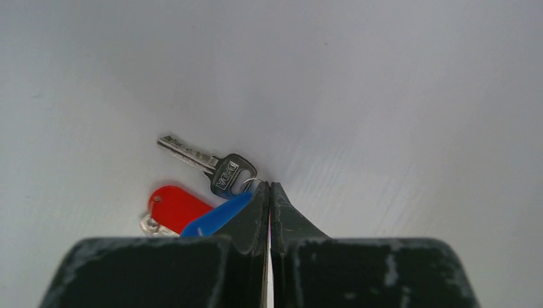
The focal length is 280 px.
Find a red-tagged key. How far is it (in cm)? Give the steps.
Location: (176, 208)
Edges: (166, 227), (187, 192)
Span in pixels = √((187 − 166)² + (227 − 192)²) = 41 px
Real span ≈ 2.2 cm
Depth = focal length × real span / span in pixels = 280 × 2.2 / 41 = 15.0 cm
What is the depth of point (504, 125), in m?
0.158
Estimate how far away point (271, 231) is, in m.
0.085
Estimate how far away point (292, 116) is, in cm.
14.4
